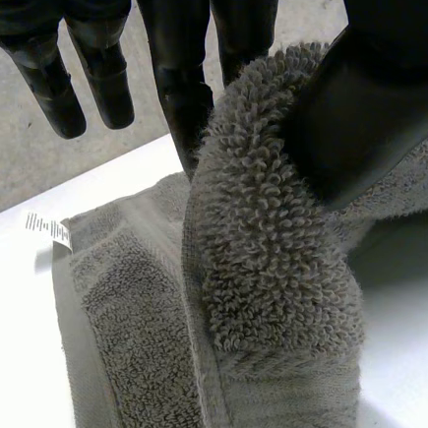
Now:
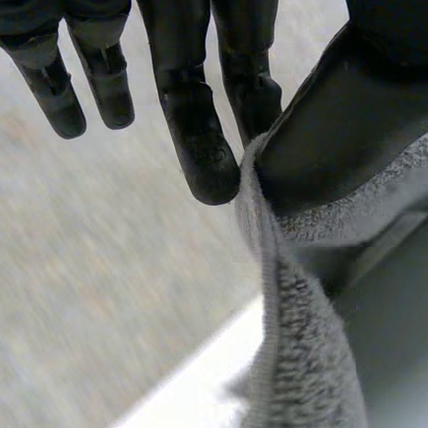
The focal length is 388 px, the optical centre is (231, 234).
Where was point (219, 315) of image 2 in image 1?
[71, 163]
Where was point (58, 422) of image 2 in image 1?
out of view
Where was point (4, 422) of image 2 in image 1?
out of view
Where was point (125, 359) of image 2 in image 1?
out of view
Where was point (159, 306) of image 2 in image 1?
[8, 138]
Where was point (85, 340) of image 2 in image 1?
out of view
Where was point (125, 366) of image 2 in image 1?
out of view
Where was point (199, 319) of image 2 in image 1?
[49, 161]
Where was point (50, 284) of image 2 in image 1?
out of view
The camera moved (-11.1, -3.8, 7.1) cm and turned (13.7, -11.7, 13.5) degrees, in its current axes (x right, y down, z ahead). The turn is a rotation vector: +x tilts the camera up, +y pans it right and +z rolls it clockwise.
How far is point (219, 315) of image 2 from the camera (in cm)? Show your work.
Match in image 1: (71, 163)
Lens distortion: small
Without the rotation = (71, 163) rotated by (-13.7, 11.7, -13.5) degrees = (157, 285)
Shift in x = 157 − 219 = -62 px
Pixels from centre = 157 − 231 = -74 px
Depth = (focal length × move right − pixels from centre × move ahead) ÷ shift = (388 × (-11.1) − (-74) × 7.1) ÷ (-62) = (-4306.8 − (-525.4)) ÷ (-62) = -3781.4 ÷ (-62) = 61.0 cm
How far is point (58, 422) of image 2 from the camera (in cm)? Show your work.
Match in image 1: out of view, so can't triangulate
Estimated depth ≈ 51.8 cm
